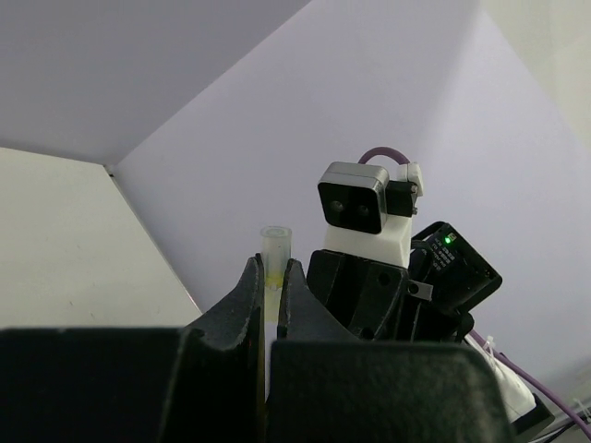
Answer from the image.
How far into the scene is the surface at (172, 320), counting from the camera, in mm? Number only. 704
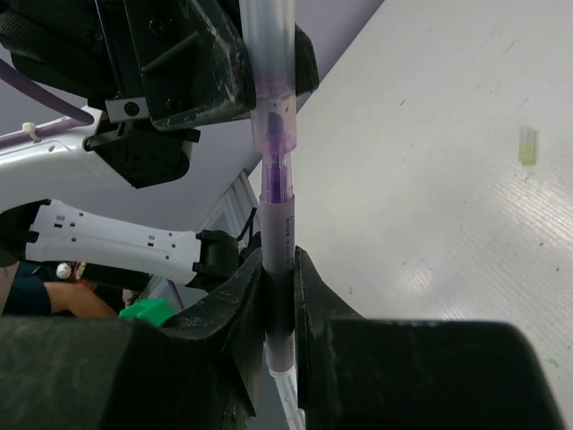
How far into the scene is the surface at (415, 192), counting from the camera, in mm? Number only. 448
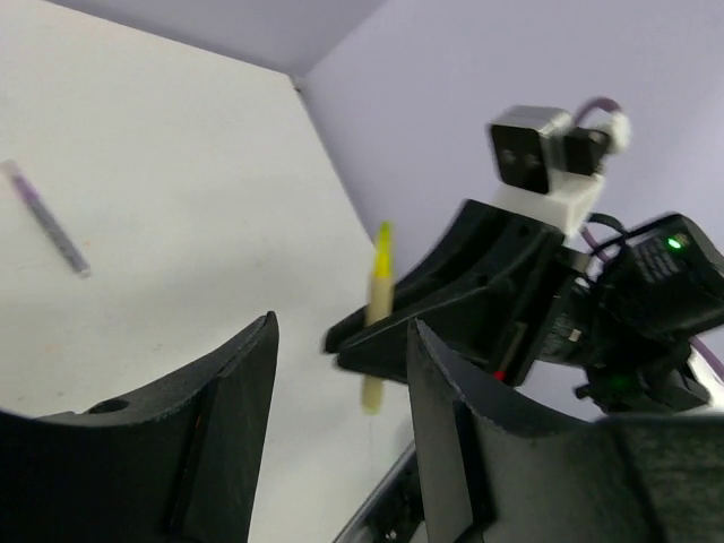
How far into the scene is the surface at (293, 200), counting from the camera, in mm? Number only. 717
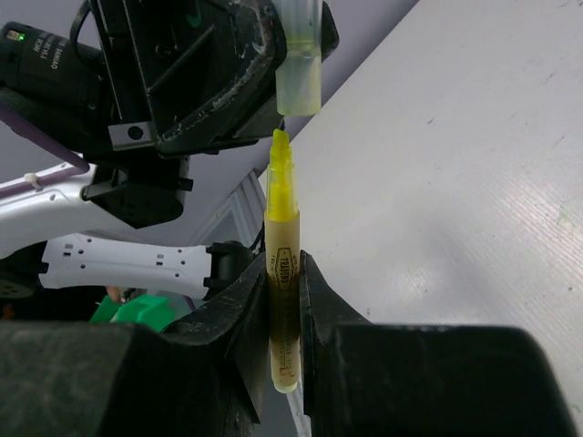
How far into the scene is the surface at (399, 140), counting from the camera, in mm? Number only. 540
